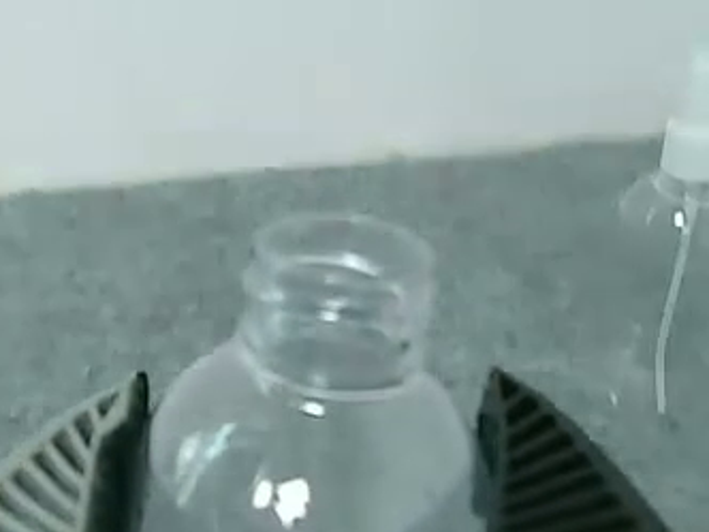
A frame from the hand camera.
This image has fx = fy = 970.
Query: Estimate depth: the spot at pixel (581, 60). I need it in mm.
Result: 499mm
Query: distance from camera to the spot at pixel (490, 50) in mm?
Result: 483mm
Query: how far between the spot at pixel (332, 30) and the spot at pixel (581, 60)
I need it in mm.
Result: 132mm
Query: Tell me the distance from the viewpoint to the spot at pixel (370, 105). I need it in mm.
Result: 491mm
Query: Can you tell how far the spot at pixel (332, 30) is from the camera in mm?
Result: 456mm
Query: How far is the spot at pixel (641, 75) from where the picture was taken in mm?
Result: 512mm
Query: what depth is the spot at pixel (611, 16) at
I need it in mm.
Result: 483mm
